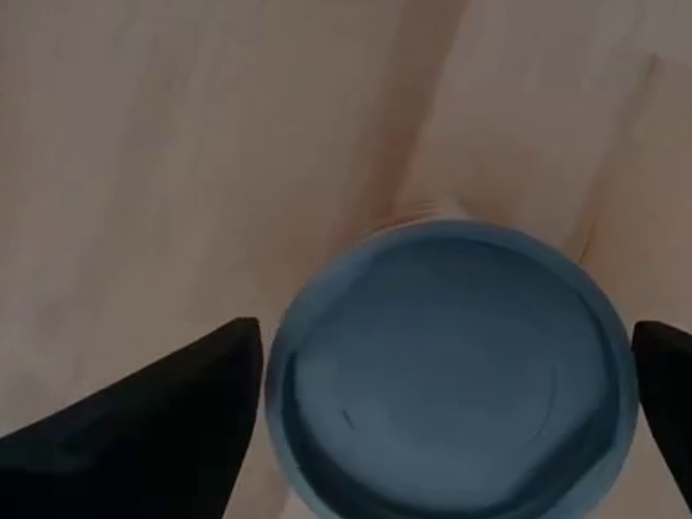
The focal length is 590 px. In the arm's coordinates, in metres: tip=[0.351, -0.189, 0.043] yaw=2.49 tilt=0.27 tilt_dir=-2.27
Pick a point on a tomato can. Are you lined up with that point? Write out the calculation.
Tomato can: at (446, 391)
Going straight down, the gripper lands at: (457, 350)
Error right in the image ≈ -0.002 m
Error up in the image ≈ -0.008 m
Image right, in the arm's axes = (cos(yaw), sin(yaw)) = (cos(2.49), sin(2.49)) = (-0.795, 0.606)
Image up, in the arm's axes = (-sin(yaw), cos(yaw)) = (-0.606, -0.795)
Move = error right × image right + error up × image up = -0.002 × (-0.795, 0.606) + (-0.008) × (-0.606, -0.795) = (0.006, 0.005) m
Target = tip + move = (0.351, -0.189) + (0.006, 0.005) = (0.357, -0.184) m
Length of the move = √(0.006² + 0.005²) = 0.008 m
Lined up (within 0.02 m)? 0.008 < 0.02, so yes
